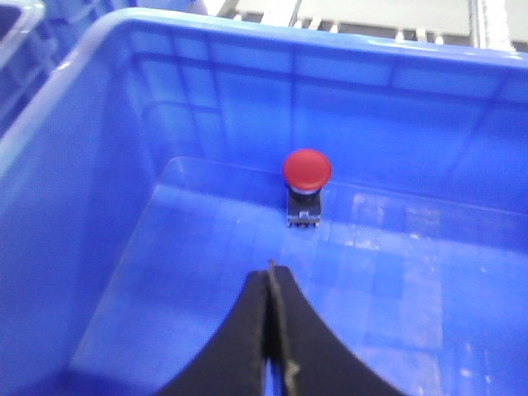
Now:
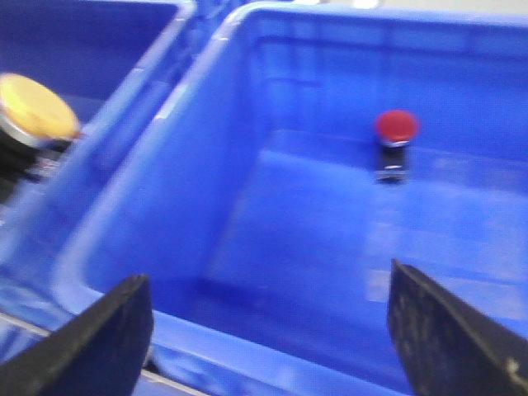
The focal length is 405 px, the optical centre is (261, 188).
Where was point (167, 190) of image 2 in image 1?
out of view
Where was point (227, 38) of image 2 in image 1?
[82, 59]
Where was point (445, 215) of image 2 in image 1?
[363, 268]
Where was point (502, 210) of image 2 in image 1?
[424, 261]
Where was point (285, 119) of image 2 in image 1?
[183, 146]
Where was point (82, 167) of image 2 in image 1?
out of view
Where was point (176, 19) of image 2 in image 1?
[16, 27]
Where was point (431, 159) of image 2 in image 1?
[348, 197]
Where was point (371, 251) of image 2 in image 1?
hidden
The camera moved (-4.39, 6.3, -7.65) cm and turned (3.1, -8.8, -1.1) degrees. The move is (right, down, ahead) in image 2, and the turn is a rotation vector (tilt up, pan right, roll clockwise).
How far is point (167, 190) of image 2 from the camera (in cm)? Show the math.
In image 1: out of view, so can't triangulate
Depth ≈ 31.7 cm
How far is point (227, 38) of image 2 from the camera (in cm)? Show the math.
In image 1: (82, 59)
Lens distortion: small
Without the rotation = (82, 59) rotated by (-3.1, 8.8, 1.1) degrees = (156, 86)
Shift in x = 156 − 227 = -71 px
Pixels from centre = 156 − 261 = -105 px
Depth = (focal length × move right − pixels from centre × move ahead) / shift = (405 × (-4.39) − (-105) × (-7.65)) / (-71) = (-1777.95 − 803.25) / (-71) = -2581.2 / (-71) = 36.4 cm
